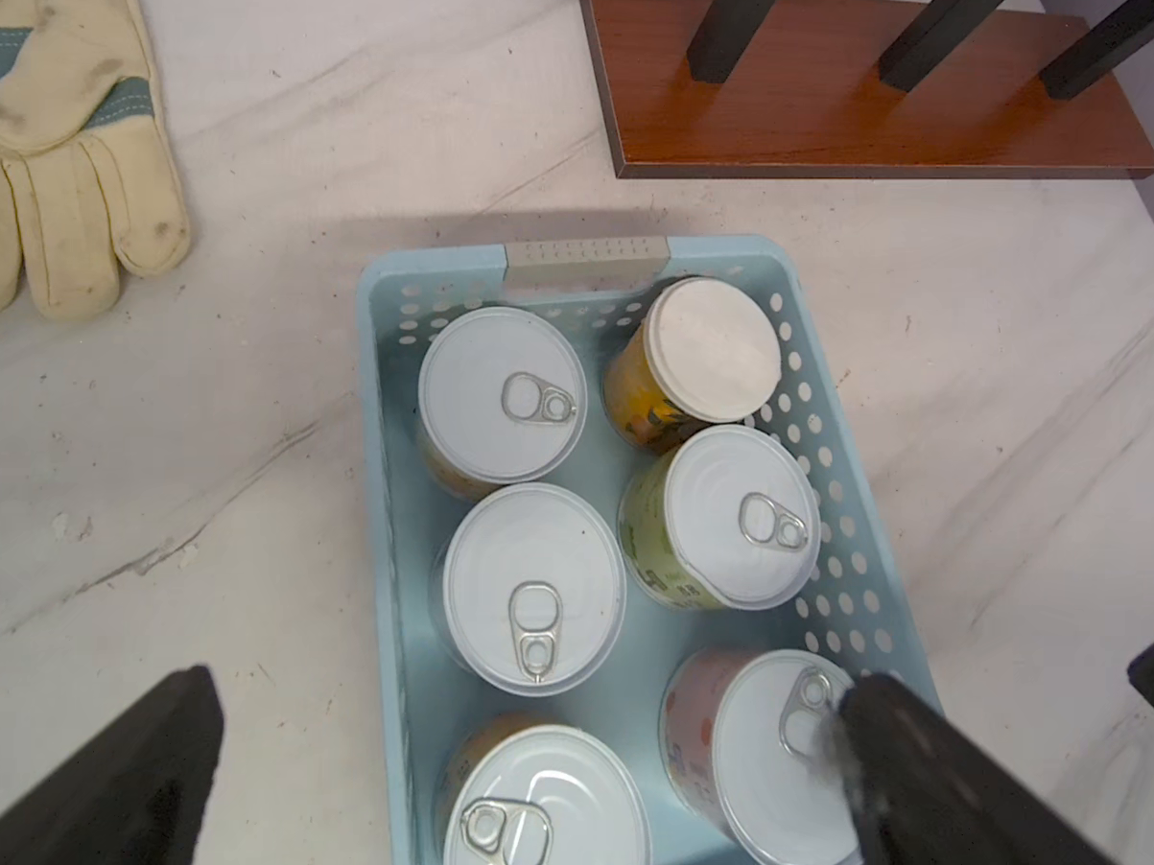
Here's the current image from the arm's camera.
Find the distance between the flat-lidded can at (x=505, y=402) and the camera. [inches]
about 11.2 in

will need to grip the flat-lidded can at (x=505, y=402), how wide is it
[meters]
about 0.076 m

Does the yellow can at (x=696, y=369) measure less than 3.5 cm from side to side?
no

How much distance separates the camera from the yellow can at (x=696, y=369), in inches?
about 11.5 in

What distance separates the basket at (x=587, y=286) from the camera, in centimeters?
about 31.1 cm

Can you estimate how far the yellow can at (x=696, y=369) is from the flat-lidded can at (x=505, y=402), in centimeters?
about 8.8 cm

